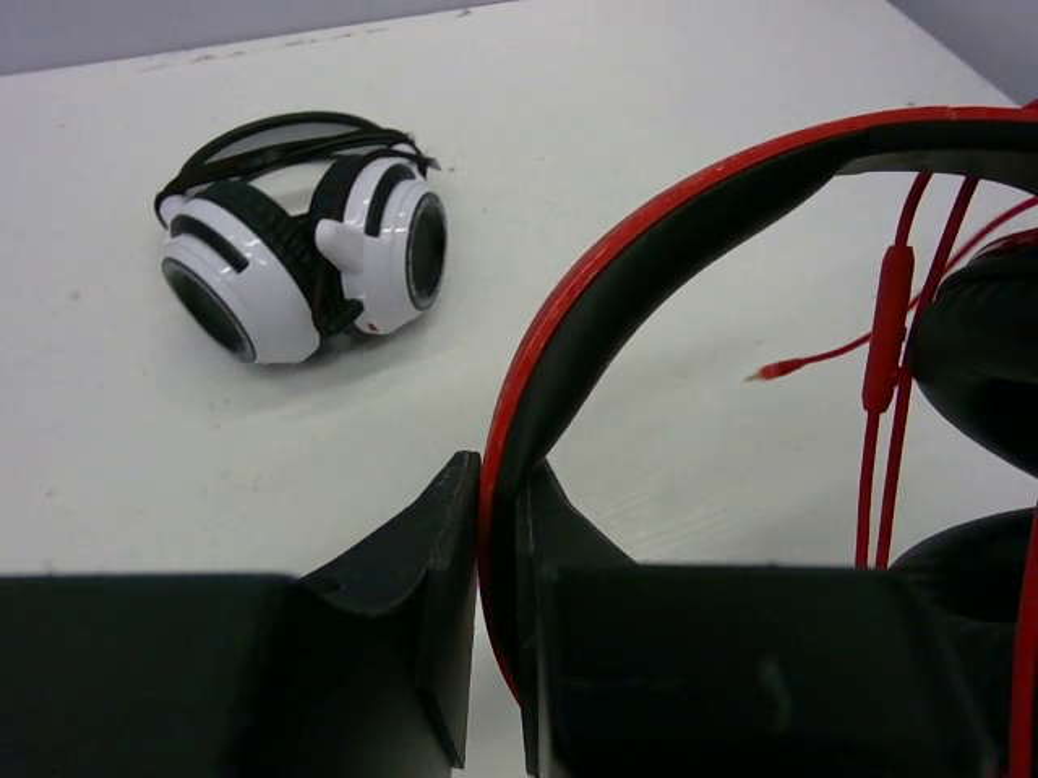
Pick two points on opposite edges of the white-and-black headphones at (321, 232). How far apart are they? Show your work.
Actual span ≈ 14.6 cm
Edge pixels: (163, 263), (443, 209)
Span in the image = sqrt((443 - 163)^2 + (263 - 209)^2) = 285 px
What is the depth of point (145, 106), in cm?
47.5
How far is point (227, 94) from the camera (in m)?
0.490
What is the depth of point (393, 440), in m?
0.351
